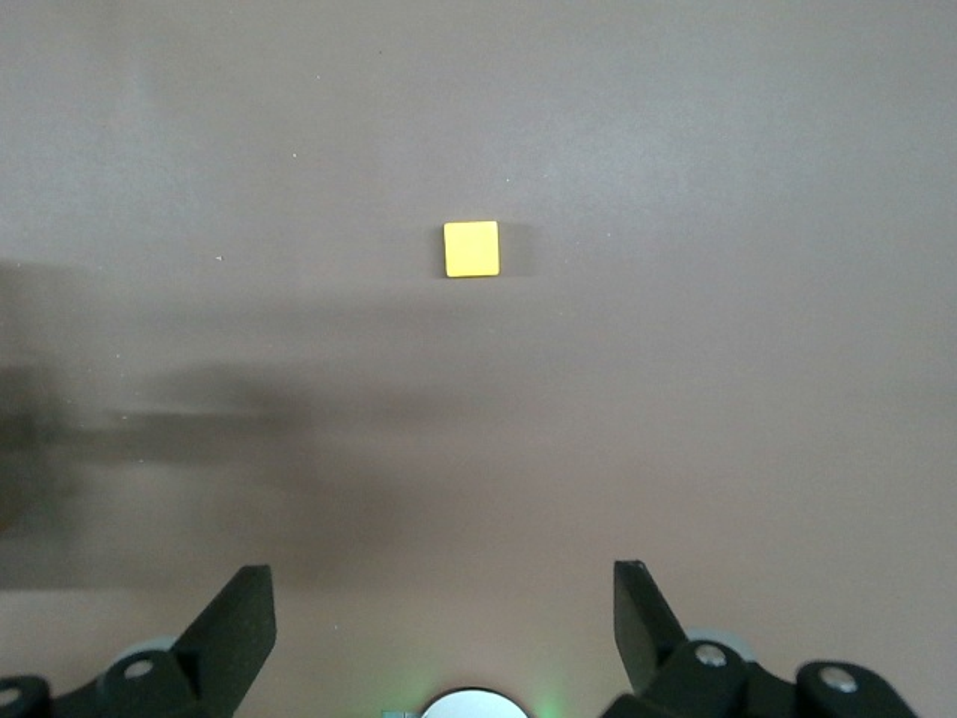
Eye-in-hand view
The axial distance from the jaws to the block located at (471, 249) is 40.8 cm.
